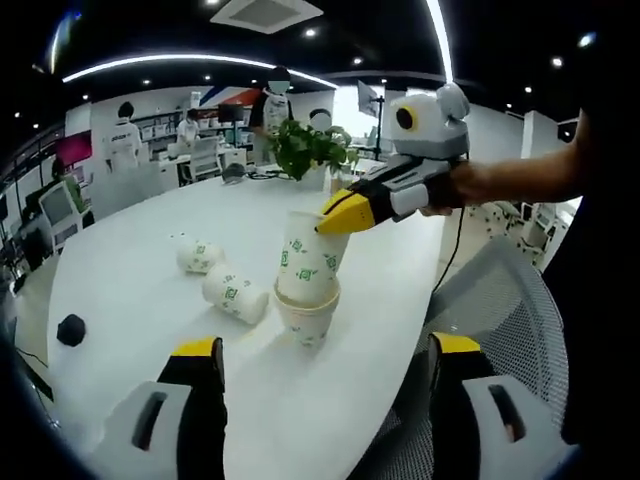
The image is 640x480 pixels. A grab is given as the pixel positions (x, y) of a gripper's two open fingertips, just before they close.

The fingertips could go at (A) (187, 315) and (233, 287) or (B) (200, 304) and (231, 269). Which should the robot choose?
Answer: B

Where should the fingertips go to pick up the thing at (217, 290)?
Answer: [[211, 310], [247, 274]]

